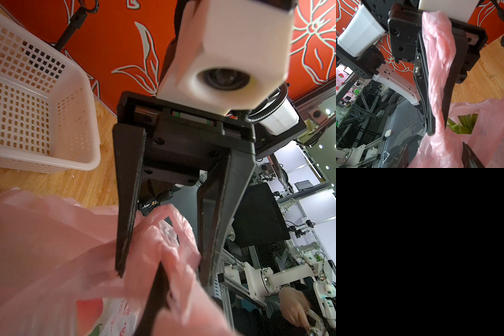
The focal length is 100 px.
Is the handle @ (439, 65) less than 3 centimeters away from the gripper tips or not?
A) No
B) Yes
A
